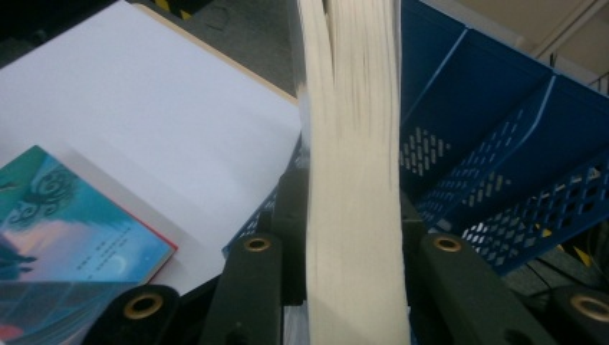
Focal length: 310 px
Is it the spot at column 84, row 275 or the spot at column 415, row 236 that's closer to the camera? the spot at column 415, row 236
Compute the depth of the spot at column 319, row 246 in camera coordinates. (Unit: cm) 7.2 centimeters
Which is closest to the camera between the spot at column 476, row 166 and the spot at column 471, row 213? the spot at column 476, row 166
